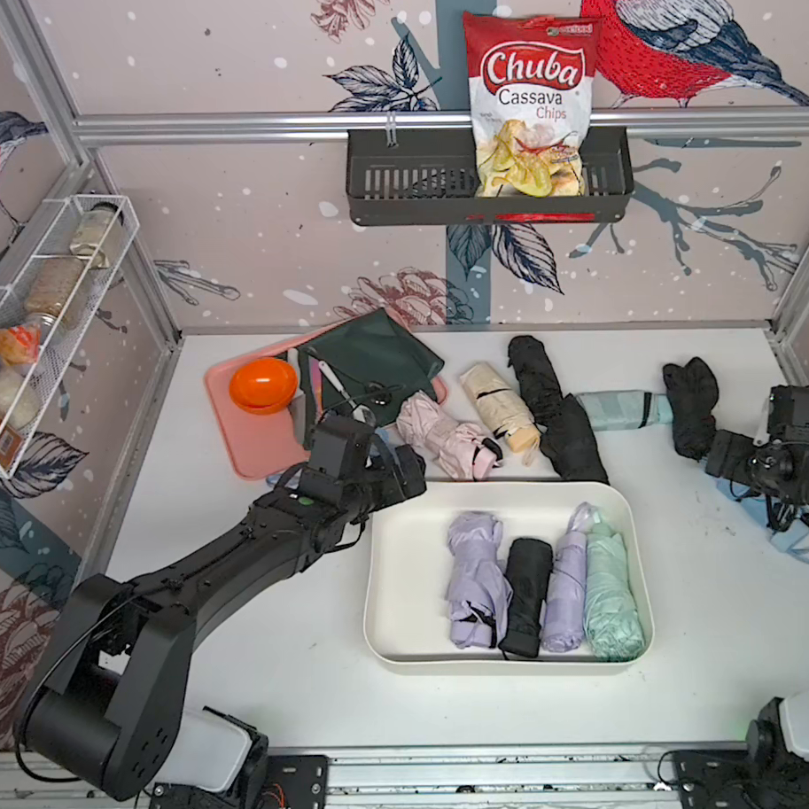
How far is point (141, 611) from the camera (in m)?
0.47
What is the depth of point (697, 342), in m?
1.21
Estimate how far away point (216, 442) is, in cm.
106.9
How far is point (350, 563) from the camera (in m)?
0.92
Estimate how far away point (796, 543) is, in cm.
93.3
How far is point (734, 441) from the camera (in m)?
0.88
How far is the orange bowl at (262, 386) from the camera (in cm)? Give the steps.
Opposite edges: (229, 386), (295, 386)
Real size ≈ 10.8 cm
Apparent size = 295 - 229 = 66 px
Focal length ≈ 640 px
Distance from the camera = focal length × real size / apparent size = 640 × 10.8 / 66 = 104.7 cm
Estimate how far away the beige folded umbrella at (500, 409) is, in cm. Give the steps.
Opposite edges: (467, 368), (533, 450)
Real size ≈ 18.3 cm
Apparent size = √((533 - 467)² + (450 - 368)²) = 105 px
Distance from the camera = focal length × real size / apparent size = 640 × 18.3 / 105 = 111.5 cm
